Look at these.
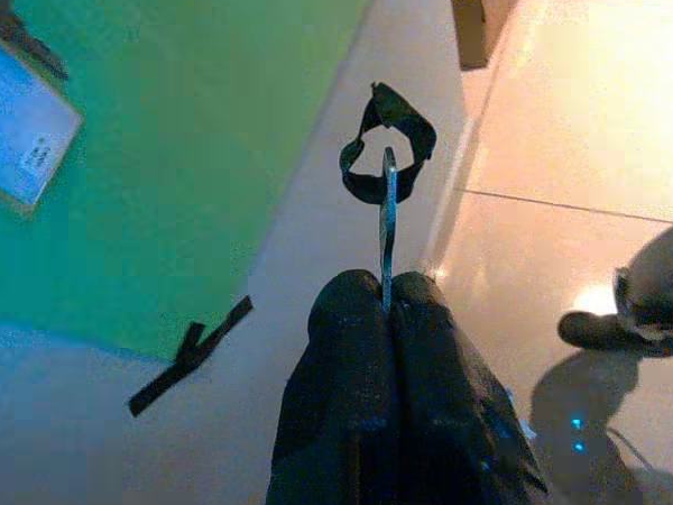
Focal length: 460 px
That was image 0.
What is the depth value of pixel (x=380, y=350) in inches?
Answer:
2.8
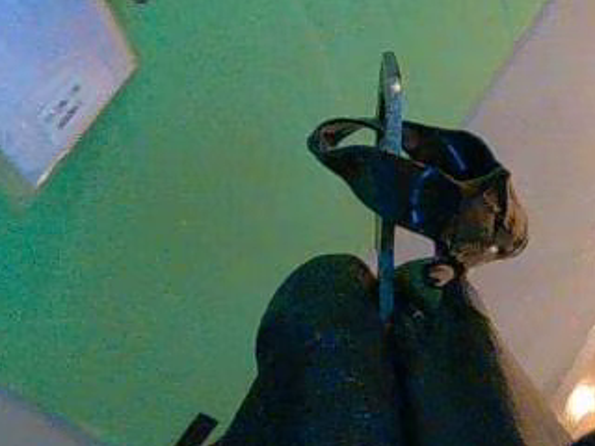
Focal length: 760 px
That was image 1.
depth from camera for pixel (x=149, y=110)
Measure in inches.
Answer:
9.9
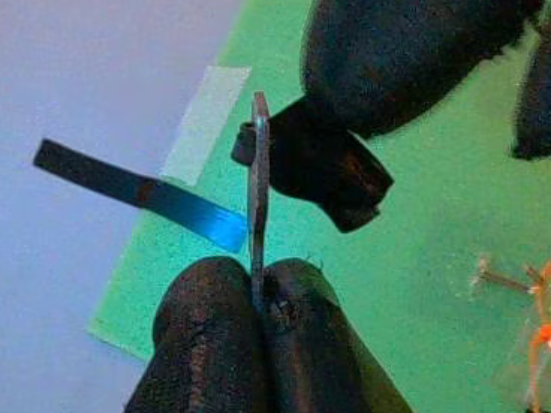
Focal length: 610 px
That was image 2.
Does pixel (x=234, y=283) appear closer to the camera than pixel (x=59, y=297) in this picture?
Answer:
Yes
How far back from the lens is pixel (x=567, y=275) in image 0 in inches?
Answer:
31.1
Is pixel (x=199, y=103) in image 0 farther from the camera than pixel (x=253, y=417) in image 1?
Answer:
Yes
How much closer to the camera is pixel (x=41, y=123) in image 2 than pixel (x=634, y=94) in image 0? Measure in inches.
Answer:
20.4
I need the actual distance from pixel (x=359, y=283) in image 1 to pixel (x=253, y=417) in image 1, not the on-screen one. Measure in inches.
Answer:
0.9
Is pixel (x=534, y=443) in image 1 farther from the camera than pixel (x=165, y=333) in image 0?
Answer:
No
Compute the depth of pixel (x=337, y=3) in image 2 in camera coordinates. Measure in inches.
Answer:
3.3
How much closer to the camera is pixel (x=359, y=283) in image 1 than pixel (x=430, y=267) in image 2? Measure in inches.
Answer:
8.0
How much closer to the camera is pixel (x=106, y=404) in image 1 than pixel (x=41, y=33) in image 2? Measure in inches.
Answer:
2.6
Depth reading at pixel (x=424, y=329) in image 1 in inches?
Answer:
3.1
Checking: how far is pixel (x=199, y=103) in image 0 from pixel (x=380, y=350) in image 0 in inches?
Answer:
10.7
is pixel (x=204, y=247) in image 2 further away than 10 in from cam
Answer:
Yes
